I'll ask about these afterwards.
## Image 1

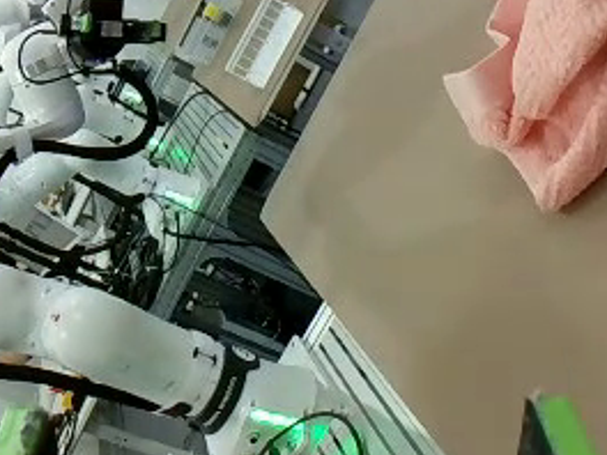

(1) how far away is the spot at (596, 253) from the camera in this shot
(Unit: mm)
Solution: Approximately 595 millimeters.
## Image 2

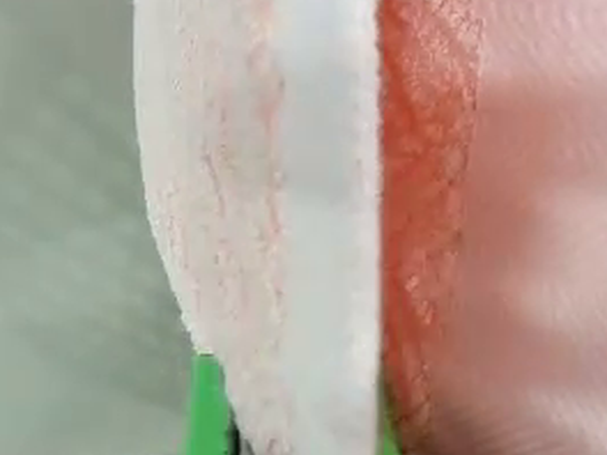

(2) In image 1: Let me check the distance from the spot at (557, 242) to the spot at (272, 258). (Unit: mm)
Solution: The distance is about 1529 millimeters.
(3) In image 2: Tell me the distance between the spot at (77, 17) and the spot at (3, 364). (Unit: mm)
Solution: I'd say 223 millimeters.
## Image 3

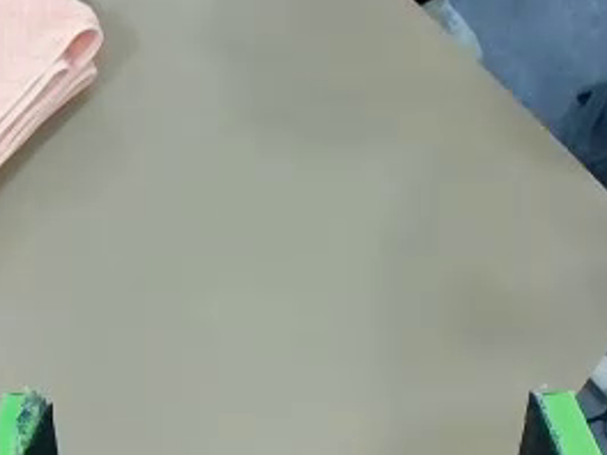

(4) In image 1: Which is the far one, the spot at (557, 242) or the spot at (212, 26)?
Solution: The spot at (212, 26) is deeper.
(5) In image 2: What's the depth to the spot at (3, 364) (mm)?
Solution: About 506 millimeters from the camera.
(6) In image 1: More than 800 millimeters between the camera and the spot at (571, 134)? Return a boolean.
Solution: False
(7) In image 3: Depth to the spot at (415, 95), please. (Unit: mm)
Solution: The camera is 717 millimeters from the spot at (415, 95).
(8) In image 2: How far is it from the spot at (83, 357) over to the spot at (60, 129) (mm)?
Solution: approx 149 millimeters
